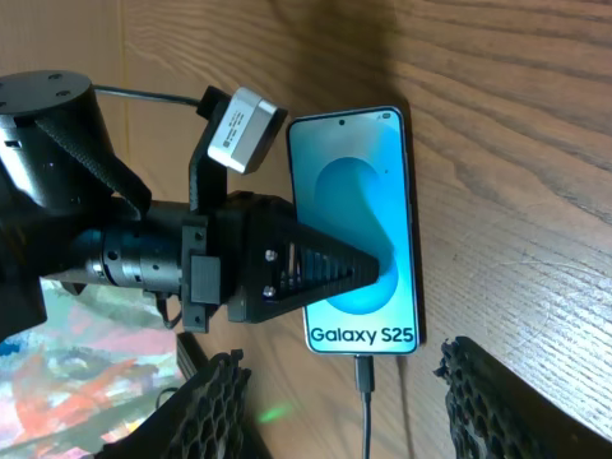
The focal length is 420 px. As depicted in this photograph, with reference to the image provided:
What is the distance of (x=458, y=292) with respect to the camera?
0.715 ft

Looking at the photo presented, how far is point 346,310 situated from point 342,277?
0.090 feet

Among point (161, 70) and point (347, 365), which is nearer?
point (347, 365)

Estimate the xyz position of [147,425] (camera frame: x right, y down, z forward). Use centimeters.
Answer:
(-2.5, 3.1, 6.8)

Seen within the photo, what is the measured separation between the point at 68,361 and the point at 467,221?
1.098 metres

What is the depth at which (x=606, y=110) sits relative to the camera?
0.149 meters

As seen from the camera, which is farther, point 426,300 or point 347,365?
point 347,365

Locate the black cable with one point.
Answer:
[367,384]

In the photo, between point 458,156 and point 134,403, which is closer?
point 458,156

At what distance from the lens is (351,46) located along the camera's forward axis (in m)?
0.261

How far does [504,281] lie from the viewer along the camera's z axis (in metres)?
0.195

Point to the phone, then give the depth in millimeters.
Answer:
(352, 230), 242 millimeters

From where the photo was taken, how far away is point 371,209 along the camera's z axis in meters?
0.238

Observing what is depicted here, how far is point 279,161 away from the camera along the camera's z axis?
35.5 cm

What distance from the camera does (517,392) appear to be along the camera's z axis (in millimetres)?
68

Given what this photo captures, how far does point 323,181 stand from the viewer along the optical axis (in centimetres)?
24.1

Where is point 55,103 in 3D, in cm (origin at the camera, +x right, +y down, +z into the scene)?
(-11.6, -5.8, 19.7)

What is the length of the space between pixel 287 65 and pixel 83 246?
0.196m

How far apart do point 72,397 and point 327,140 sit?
113.4 centimetres

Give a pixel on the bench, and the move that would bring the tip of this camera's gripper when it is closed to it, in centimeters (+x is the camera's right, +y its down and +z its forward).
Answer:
(588,153), offset (10.7, -6.4, 6.1)
